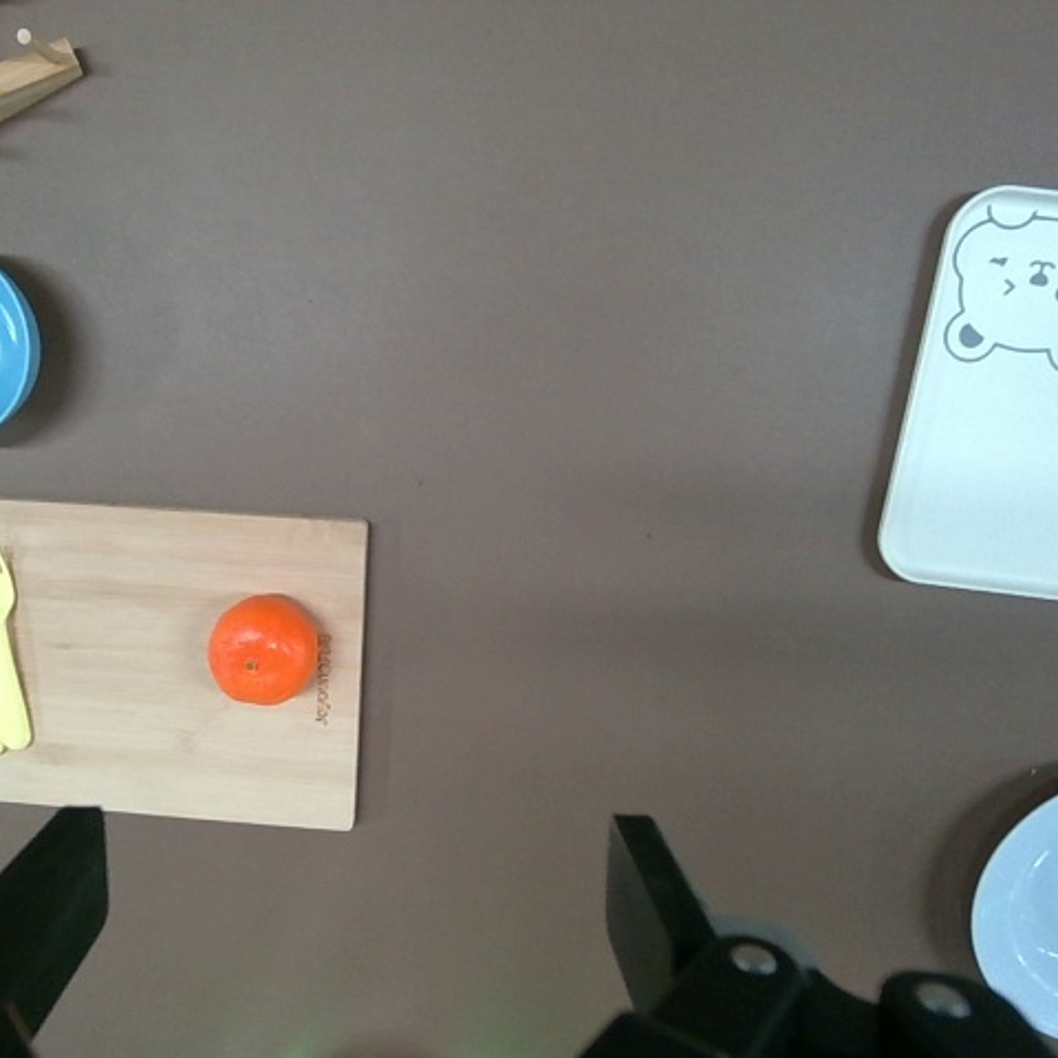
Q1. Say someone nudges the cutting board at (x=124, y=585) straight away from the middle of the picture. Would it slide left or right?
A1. Left.

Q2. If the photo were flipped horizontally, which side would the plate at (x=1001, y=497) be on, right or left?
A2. Left.

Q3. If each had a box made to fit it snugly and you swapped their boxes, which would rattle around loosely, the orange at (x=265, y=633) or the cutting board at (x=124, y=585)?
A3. The orange.

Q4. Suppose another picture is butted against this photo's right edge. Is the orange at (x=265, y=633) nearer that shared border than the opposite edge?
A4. No.

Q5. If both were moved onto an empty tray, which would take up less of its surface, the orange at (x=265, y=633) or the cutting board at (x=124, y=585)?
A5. The orange.

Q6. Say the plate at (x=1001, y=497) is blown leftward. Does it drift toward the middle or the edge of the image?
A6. The middle.

